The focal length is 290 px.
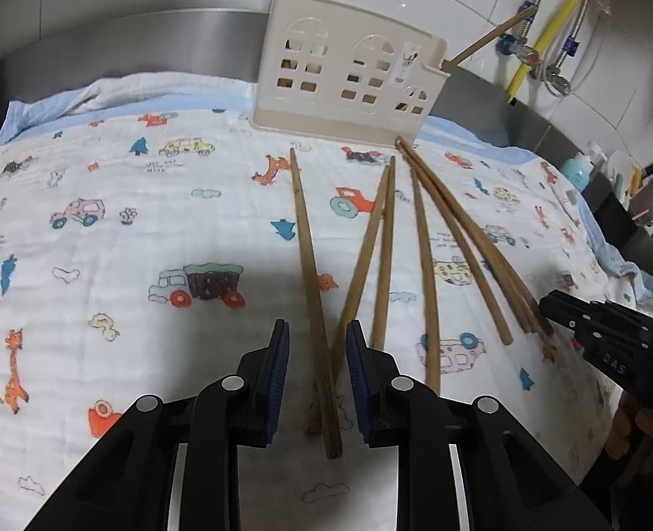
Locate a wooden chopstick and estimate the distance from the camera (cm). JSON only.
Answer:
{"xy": [309, 275], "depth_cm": 16.9}

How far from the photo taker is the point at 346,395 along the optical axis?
0.435 ft

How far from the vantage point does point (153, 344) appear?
118 mm

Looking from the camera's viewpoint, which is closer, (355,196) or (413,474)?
(413,474)

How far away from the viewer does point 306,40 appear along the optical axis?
0.187 metres

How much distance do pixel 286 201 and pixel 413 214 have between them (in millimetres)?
108

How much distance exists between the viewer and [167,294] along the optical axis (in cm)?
13.6

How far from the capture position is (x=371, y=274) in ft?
0.601

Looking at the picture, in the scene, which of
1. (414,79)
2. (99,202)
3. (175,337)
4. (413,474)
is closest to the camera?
(413,474)

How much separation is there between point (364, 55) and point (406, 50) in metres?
0.042

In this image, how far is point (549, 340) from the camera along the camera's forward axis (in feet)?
0.633

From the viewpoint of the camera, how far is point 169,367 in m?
0.115

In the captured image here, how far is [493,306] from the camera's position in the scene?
19.2 centimetres

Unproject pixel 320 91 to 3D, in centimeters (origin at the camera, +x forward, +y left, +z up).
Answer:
(23.2, 0.4, 16.2)

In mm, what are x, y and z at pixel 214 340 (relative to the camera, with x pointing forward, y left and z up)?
(130, 55, -37)

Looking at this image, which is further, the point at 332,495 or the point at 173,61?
the point at 173,61

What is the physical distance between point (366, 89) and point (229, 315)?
0.234 m

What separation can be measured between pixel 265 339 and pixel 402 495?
0.343 feet
